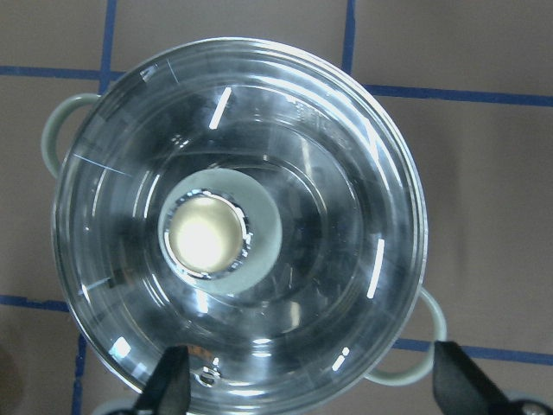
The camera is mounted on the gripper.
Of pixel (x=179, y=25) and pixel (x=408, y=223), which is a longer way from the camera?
pixel (x=179, y=25)
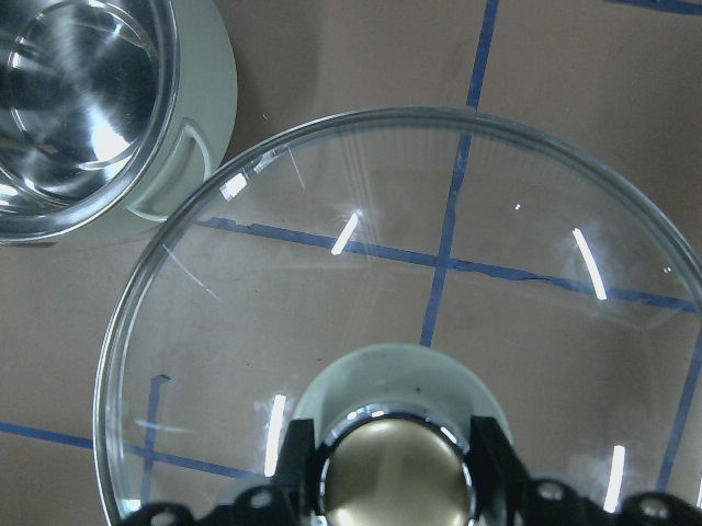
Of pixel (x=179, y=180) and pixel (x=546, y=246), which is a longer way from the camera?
pixel (x=546, y=246)
